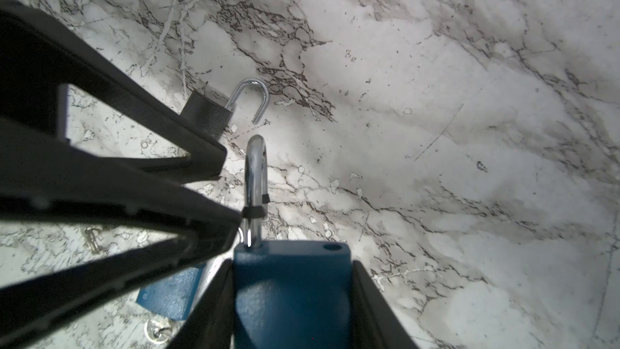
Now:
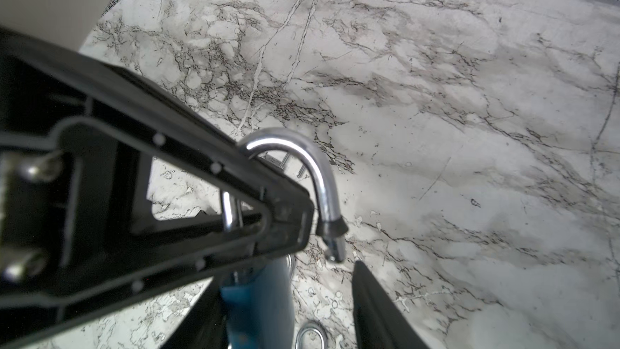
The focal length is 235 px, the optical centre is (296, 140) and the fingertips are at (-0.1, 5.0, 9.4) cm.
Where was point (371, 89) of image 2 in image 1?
out of view
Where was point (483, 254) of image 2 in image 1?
[478, 227]
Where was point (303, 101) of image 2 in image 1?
[264, 0]
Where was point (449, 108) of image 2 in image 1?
[475, 31]
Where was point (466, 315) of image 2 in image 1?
[447, 293]
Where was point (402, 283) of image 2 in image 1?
[380, 260]
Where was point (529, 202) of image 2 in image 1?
[543, 168]
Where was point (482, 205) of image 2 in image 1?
[489, 169]
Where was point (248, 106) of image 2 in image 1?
[173, 1]
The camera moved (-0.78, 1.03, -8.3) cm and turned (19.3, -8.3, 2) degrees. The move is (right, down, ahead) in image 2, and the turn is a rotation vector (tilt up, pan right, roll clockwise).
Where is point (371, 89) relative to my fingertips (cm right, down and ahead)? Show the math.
Same point in image 1: out of view, so can't triangulate
Estimated depth ≈ 28.4 cm
Right of the camera ≈ 9.1 cm
Down from the camera ≈ -5.8 cm
From the fingertips = (right, down, depth) - fingertips = (9.1, -5.8, 28.4) - (-0.1, 5.0, 9.4) = (9.2, -10.8, 19.0) cm
If I closed now, would that point be between the fingertips? no
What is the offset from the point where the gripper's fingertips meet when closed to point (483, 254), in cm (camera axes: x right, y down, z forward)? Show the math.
Same point in image 1: (478, 227)
Lens distortion: small
Without the rotation = (478, 227) rotated by (-19.3, 8.3, -2) degrees = (601, 350)
Parallax in x = 601 - 483 = 118 px
Pixels from centre = 601 - 296 = 305 px
Depth = (focal length × move right - pixels from centre × move ahead) / parallax = (235 × (-0.78) - 305 × (-8.3)) / 118 = (-183.3 - (-2531.5)) / 118 = 2348.2 / 118 = 19.9 cm
Right of the camera ≈ 15.9 cm
Down from the camera ≈ 9.0 cm
From the fingertips = (right, down, depth) - fingertips = (15.9, 9.0, 19.9) - (-0.1, 5.0, 9.4) = (16.0, 4.0, 10.5) cm
If I closed now, would that point be between the fingertips? no
